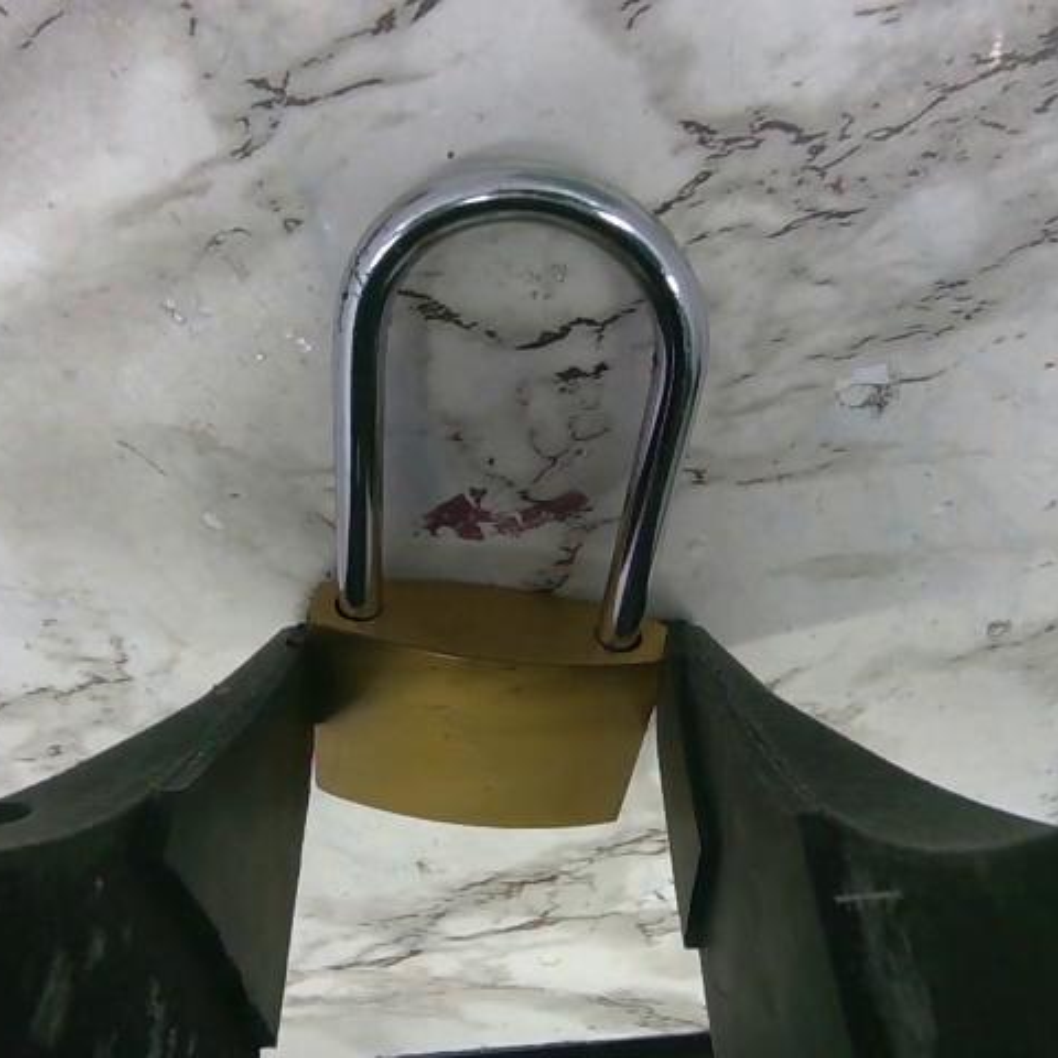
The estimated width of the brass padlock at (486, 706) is 5 centimeters.
